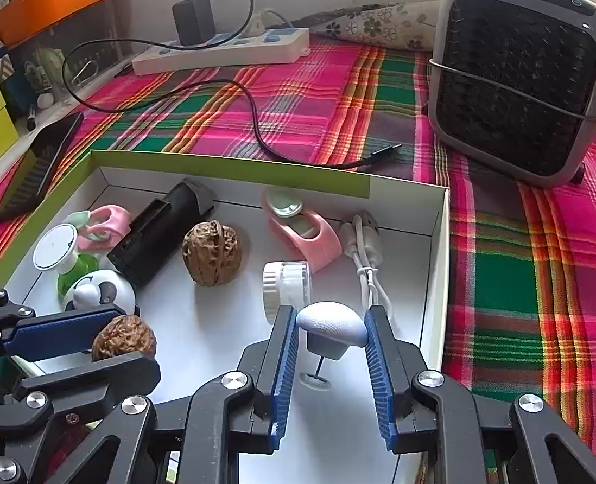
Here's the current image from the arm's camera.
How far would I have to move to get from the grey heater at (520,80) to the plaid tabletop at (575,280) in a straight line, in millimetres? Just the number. 119
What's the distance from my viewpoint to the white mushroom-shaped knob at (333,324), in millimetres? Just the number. 108
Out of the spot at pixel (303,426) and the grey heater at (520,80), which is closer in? spot at pixel (303,426)
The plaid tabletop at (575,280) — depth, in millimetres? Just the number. 138
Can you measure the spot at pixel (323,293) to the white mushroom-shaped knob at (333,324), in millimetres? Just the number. 47
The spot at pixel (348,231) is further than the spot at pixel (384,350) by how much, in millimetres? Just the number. 71
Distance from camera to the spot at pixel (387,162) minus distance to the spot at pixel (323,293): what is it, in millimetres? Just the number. 58
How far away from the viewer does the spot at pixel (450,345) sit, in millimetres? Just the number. 131
